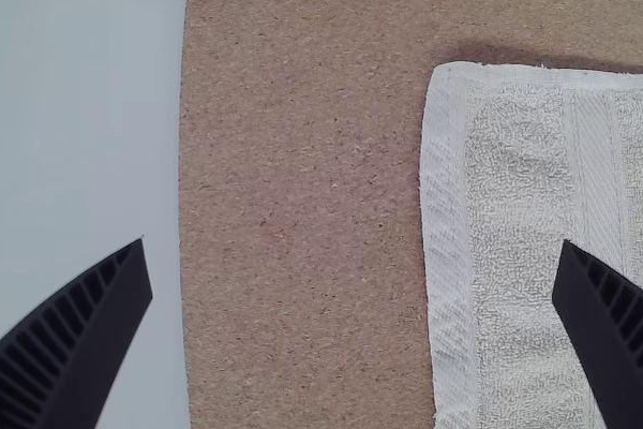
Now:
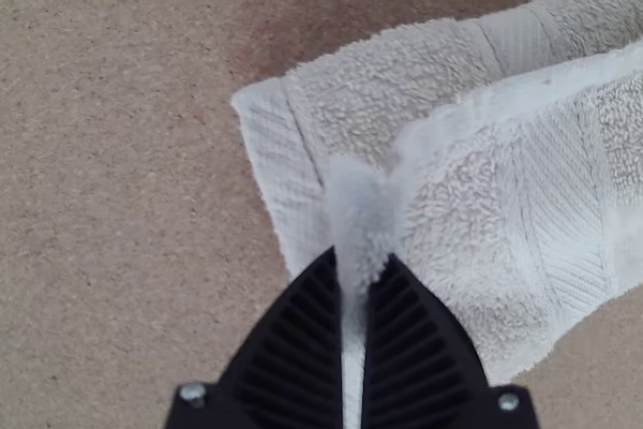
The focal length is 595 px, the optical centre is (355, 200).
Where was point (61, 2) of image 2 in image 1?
[404, 364]
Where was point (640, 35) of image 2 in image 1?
out of view
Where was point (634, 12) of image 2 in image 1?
out of view
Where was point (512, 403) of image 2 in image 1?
out of view
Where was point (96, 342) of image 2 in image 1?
out of view
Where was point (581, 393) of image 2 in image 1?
out of view
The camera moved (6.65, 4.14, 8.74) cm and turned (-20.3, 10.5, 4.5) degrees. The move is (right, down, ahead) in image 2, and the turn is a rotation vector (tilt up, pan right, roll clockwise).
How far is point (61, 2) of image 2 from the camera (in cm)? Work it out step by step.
Same point in image 1: (404, 364)
Lens distortion: too large to triangulate
Depth by eye ≈ 14.7 cm
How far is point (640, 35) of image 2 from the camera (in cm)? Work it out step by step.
Same point in image 1: out of view, so can't triangulate
Depth by eye ≈ 15.3 cm
